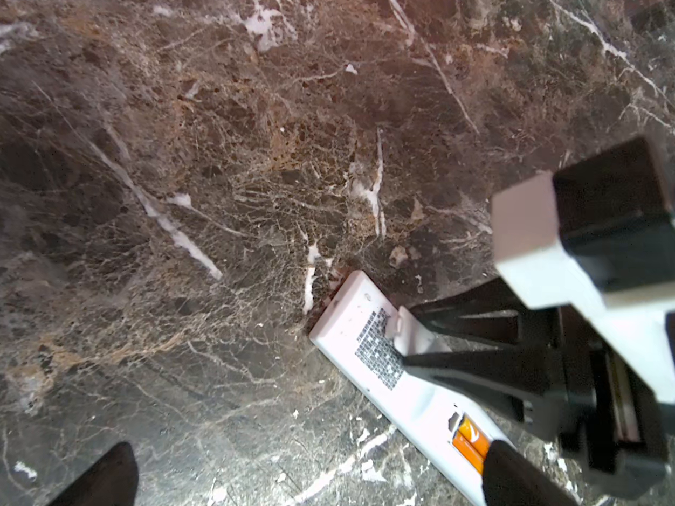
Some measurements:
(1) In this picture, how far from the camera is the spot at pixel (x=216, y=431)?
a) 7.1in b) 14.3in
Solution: a) 7.1in
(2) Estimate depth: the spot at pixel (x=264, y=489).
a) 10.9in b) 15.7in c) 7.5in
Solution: c) 7.5in
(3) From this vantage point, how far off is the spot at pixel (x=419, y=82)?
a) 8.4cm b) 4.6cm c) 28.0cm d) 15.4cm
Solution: c) 28.0cm
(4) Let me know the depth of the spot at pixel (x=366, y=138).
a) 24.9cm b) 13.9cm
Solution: a) 24.9cm
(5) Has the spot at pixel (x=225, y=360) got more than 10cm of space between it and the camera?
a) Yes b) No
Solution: a) Yes
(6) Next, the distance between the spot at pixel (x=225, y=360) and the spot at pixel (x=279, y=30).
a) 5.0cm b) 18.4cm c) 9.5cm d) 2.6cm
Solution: b) 18.4cm
